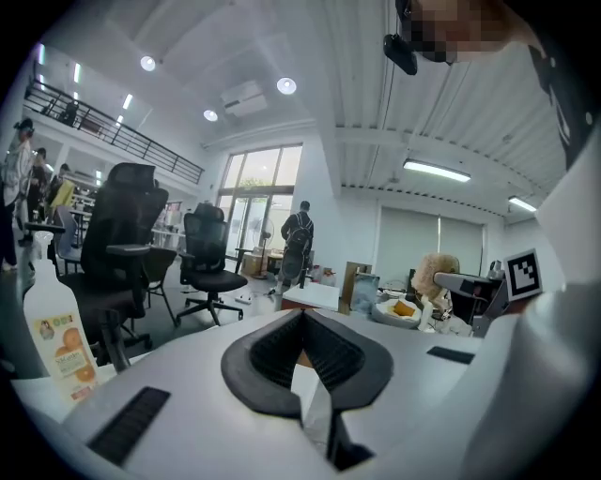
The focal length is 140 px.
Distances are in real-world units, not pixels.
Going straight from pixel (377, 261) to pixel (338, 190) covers 6.6 ft.
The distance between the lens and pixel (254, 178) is 15.6 ft.
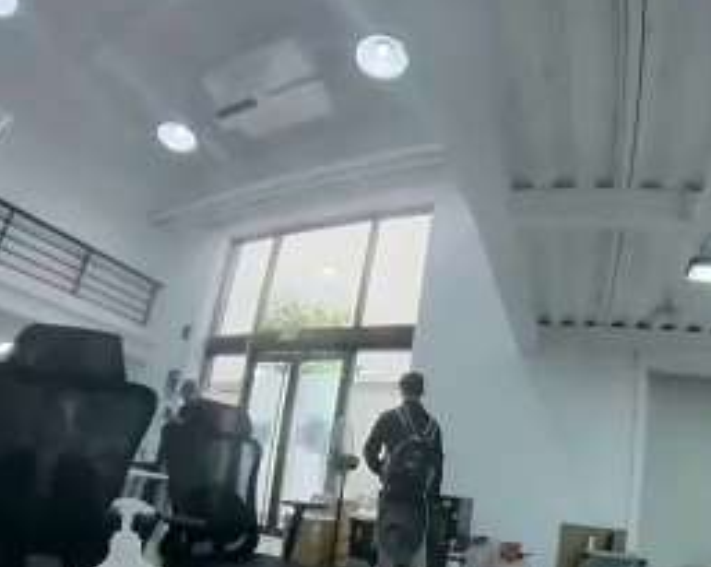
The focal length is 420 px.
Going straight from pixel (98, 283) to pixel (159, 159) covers 6.7 ft.
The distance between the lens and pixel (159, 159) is 22.1 ft.
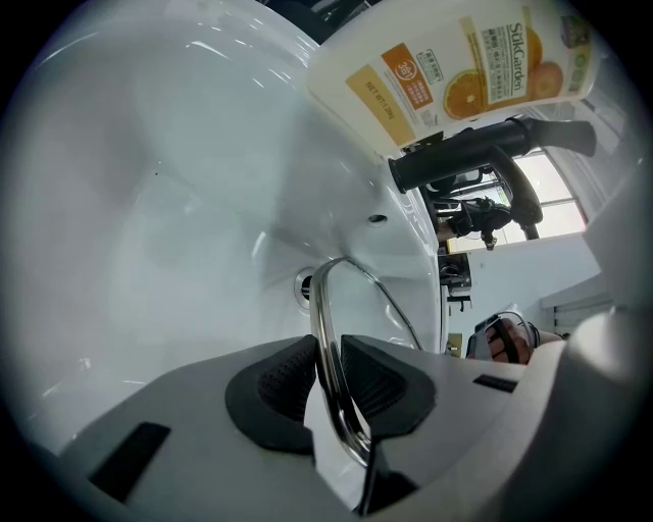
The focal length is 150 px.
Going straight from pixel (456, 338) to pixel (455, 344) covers 0.3 ft.
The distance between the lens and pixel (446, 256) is 7.9 ft.
